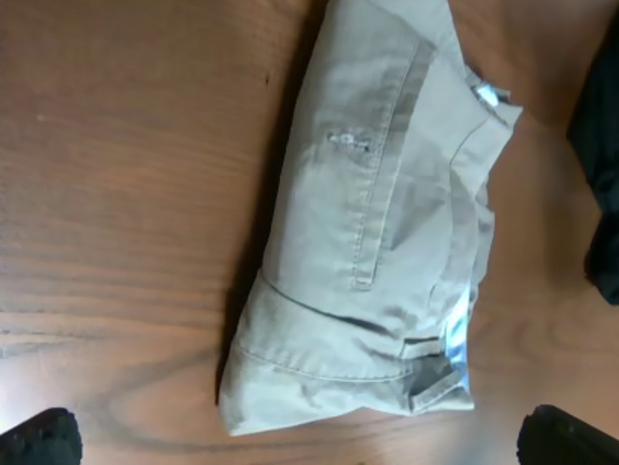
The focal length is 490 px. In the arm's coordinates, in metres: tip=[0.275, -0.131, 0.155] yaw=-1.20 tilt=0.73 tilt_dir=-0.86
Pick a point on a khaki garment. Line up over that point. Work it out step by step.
Khaki garment: pixel (377, 250)
Going straight down, the gripper lands at: (58, 264)
Offset right in the image ≈ 0.141 m
Offset up in the image ≈ -0.001 m
Image right, in the arm's axes = (cos(yaw), sin(yaw)) = (cos(-1.20), sin(-1.20)) = (0.362, -0.932)
Image up, in the arm's axes = (-sin(yaw), cos(yaw)) = (0.932, 0.362)
Move = offset right × image right + offset up × image up = 0.141 × (0.362, -0.932) + (-0.001) × (0.932, 0.362) = (0.050, -0.132) m
New position = tip + move = (0.275, -0.131) + (0.050, -0.132) = (0.325, -0.263) m
Length of the move = √(0.050² + (-0.132)²) = 0.141 m
Lined up already (within 0.02 m)? 0.141 ≥ 0.02, so no
